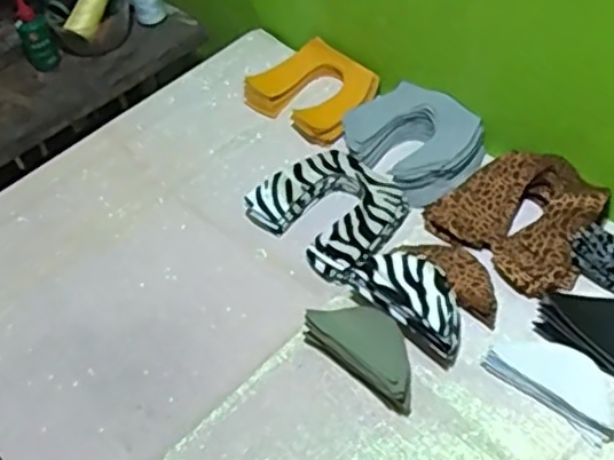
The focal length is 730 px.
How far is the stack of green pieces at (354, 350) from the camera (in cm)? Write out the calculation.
Endpoints: (306, 311), (410, 393)
Physical size ~ 12.4 cm
Apparent size = sqrt((410 - 306)**2 + (393 - 311)**2) = 132 px
Distance from the camera = focal length * physical size / apparent size = 730 * 12.4 / 132 = 68.6 cm
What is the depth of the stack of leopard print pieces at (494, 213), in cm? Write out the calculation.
Endpoints: (440, 197), (572, 288)
Physical size ~ 16.6 cm
Apparent size = sqrt((572 - 440)**2 + (288 - 197)**2) = 160 px
Distance from the camera = focal length * physical size / apparent size = 730 * 16.6 / 160 = 75.7 cm
